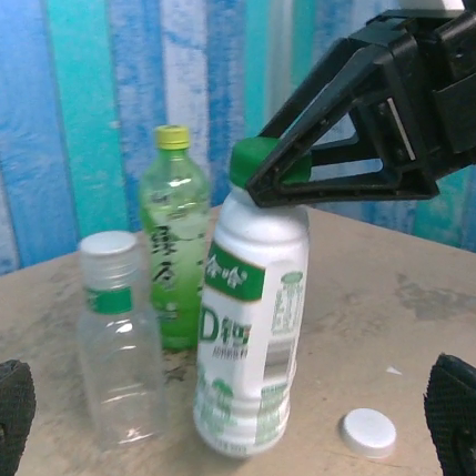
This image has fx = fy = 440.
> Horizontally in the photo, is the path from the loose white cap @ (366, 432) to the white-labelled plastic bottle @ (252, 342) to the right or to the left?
Left
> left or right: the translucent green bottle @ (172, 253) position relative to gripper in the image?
Left
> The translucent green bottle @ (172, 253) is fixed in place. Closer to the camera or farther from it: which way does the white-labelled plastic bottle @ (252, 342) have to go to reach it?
Farther
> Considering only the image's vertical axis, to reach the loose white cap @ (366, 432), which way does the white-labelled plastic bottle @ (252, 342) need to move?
Down
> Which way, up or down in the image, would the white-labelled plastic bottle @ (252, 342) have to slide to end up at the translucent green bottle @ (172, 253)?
Up
